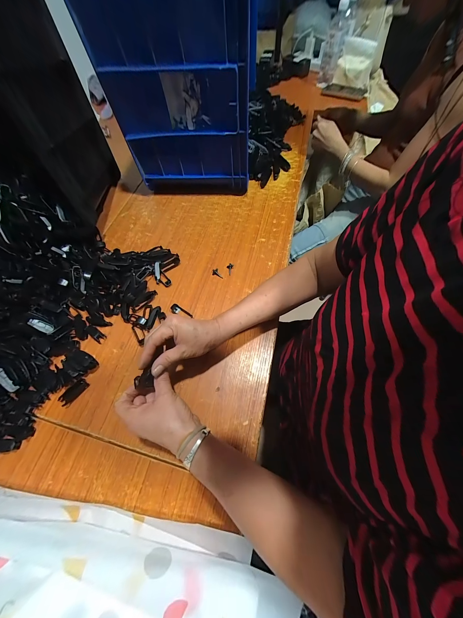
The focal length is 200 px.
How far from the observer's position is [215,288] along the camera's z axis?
466 mm

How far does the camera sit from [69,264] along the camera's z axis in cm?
46.9

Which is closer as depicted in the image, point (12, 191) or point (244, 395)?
point (244, 395)

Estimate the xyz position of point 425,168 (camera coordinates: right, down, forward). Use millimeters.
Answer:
(178, -129, 188)

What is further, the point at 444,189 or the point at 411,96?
the point at 411,96

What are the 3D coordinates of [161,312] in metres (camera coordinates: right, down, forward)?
(-0.151, 0.007, 0.441)

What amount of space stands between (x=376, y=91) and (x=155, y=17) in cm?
104.7

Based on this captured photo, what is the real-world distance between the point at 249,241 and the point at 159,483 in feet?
1.667

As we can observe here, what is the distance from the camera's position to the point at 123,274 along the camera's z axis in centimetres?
47.1

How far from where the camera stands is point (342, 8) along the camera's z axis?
708 millimetres

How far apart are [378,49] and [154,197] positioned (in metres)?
1.016

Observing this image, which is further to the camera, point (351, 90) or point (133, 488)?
point (351, 90)

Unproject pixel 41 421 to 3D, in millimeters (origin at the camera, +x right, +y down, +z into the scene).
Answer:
(-332, 196, 357)

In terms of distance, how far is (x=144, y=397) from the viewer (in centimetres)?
32.6

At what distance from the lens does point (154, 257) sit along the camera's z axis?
490 millimetres

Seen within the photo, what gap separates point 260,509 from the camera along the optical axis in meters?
0.225

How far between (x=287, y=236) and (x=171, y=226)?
31.1 centimetres

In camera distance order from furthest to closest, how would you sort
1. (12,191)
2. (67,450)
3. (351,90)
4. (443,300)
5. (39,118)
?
(351,90), (12,191), (39,118), (67,450), (443,300)

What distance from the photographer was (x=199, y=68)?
1.216 ft

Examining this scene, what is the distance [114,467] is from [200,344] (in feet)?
0.780

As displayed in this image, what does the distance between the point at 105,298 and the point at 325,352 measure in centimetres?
45.1

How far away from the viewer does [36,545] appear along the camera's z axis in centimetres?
25.8

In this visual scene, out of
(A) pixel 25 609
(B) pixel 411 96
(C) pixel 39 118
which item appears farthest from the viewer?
(B) pixel 411 96
